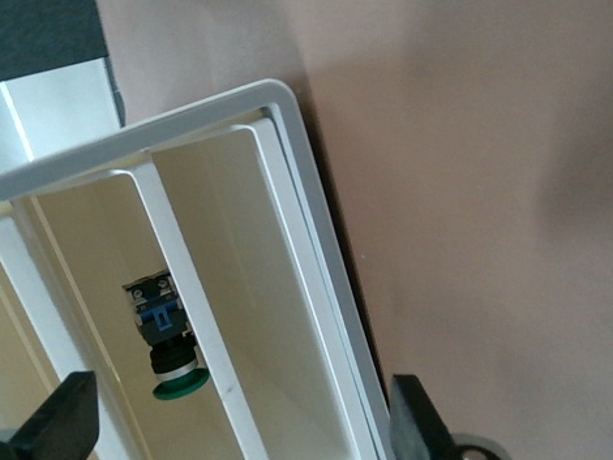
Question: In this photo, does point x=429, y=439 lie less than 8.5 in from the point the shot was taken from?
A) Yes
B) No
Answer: A

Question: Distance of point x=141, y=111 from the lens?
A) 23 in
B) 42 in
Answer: A

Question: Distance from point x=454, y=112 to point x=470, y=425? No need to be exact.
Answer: 6 in

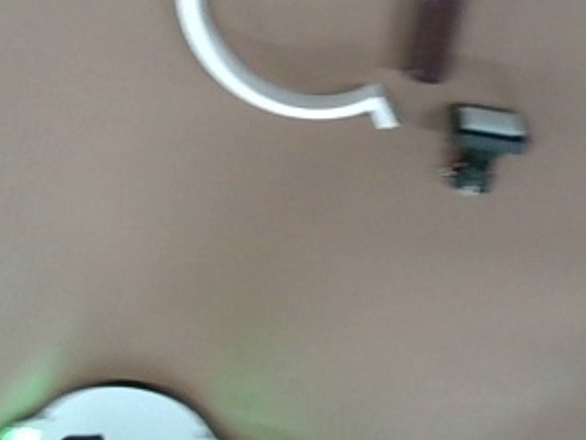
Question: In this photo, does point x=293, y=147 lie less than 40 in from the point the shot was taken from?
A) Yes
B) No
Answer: A

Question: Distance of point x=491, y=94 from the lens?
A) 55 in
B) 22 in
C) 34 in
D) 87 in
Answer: B

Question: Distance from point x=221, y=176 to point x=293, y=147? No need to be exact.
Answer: 2 in

